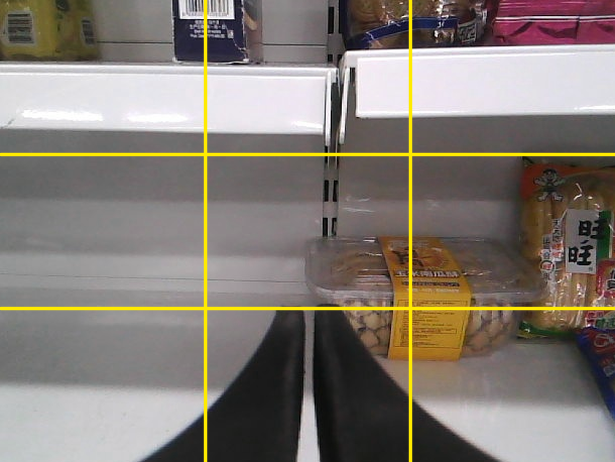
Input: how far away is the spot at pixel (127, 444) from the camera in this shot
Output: ~416 millimeters
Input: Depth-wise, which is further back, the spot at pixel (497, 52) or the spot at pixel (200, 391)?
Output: the spot at pixel (200, 391)
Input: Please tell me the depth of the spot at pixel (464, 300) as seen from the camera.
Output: ~475 millimeters
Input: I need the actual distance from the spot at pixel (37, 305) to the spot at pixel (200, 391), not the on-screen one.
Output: ~295 millimeters
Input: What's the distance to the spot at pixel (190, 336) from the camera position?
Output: ~567 millimeters
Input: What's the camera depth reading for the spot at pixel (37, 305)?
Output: ~638 millimeters
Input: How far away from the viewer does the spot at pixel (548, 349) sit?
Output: ~544 millimeters
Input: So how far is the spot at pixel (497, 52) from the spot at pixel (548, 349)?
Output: ~419 millimeters
